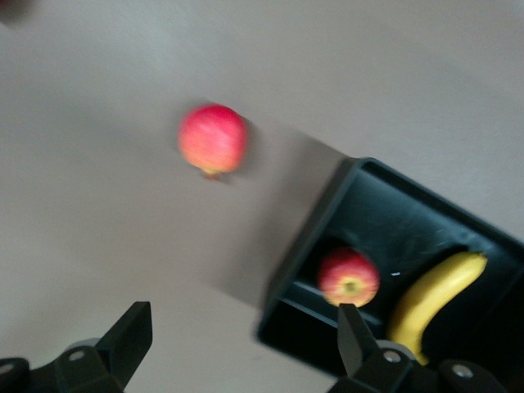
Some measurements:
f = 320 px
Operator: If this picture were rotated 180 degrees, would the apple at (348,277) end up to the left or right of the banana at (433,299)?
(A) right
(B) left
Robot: A
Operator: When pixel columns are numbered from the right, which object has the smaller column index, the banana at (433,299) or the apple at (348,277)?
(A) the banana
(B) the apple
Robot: A
